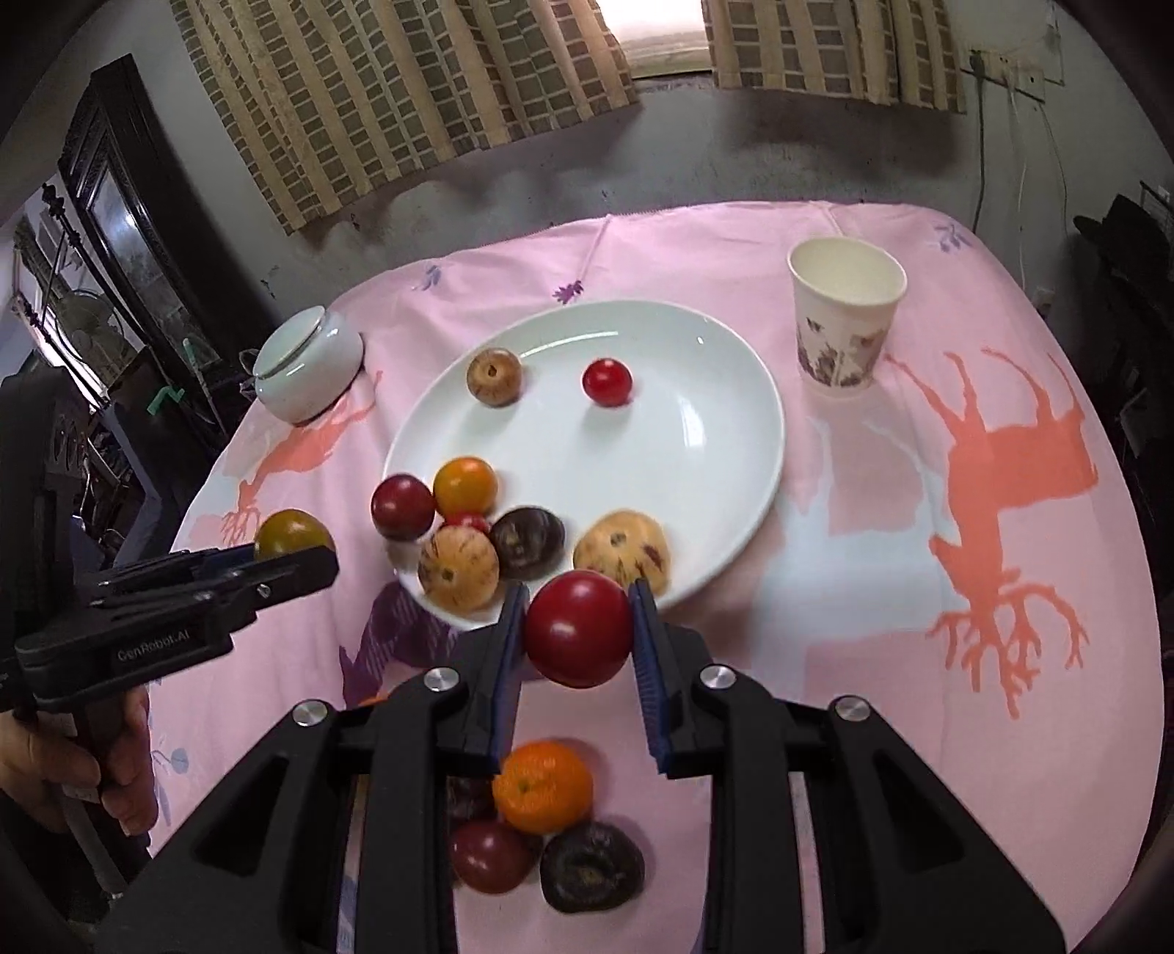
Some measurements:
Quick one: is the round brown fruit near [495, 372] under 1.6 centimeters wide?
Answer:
No
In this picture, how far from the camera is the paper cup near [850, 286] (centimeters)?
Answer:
About 22.9 centimeters
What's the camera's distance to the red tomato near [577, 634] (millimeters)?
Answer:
About 104 millimeters
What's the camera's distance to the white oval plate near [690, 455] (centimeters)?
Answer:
About 26.1 centimeters
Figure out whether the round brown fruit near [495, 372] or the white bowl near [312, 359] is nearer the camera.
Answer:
The round brown fruit
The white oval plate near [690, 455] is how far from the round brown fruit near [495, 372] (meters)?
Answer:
About 0.153 meters
